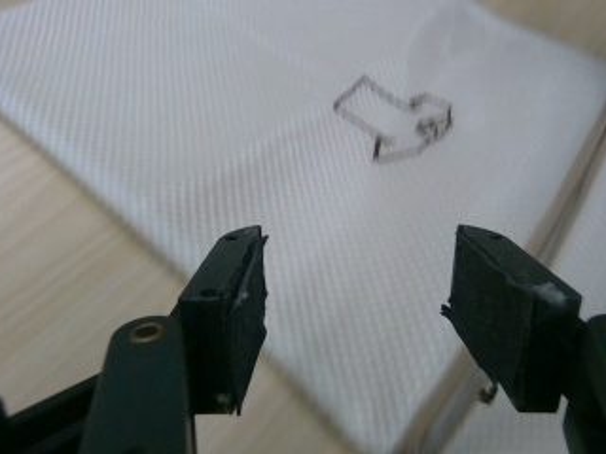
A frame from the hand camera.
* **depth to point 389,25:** 291mm
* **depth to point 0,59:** 232mm
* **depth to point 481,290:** 83mm
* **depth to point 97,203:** 187mm
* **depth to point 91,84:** 229mm
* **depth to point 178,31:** 262mm
